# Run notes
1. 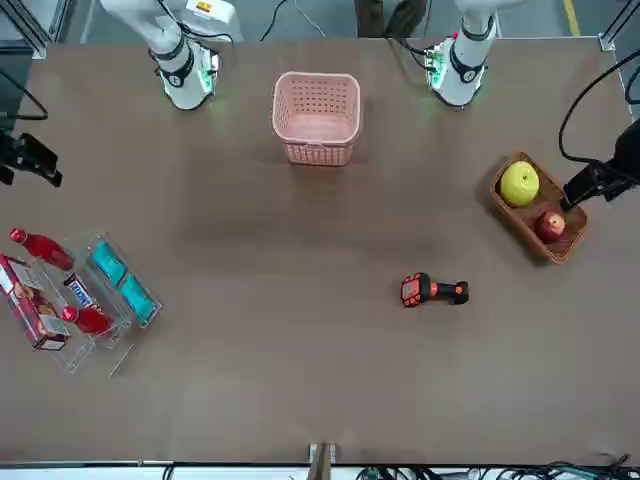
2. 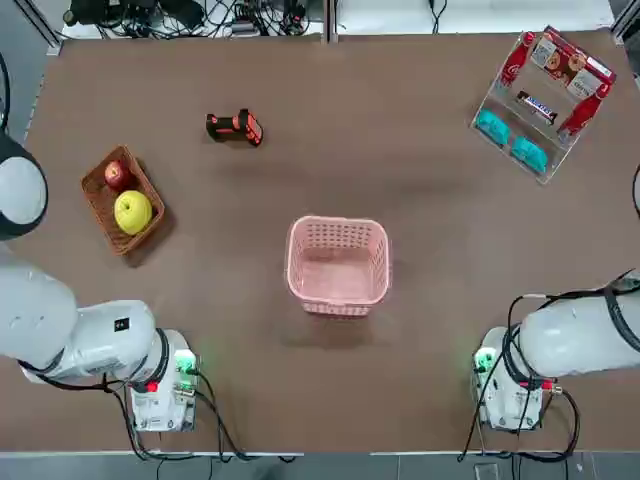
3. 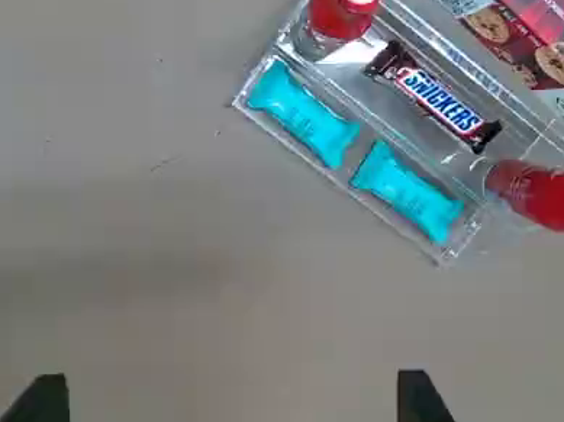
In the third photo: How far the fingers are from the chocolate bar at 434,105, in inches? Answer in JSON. {"estimate_in": 17}
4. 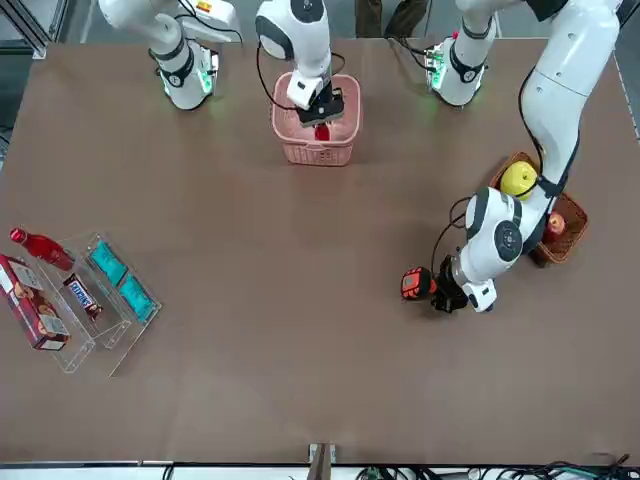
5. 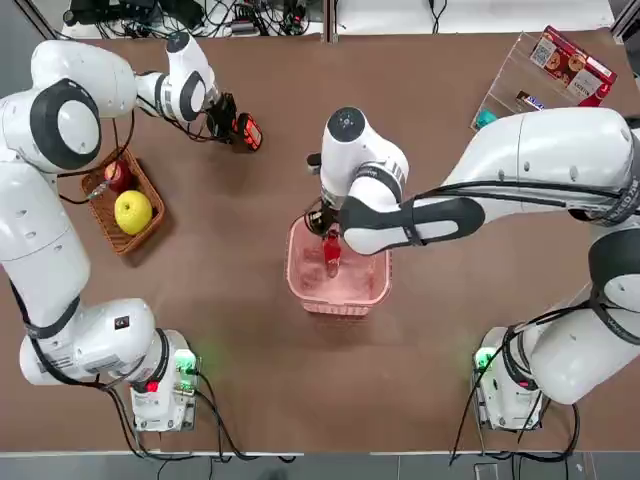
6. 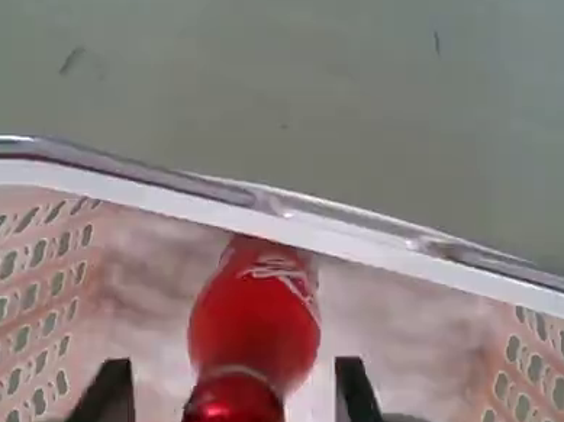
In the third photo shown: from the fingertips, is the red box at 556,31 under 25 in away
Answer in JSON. {"estimate": true}
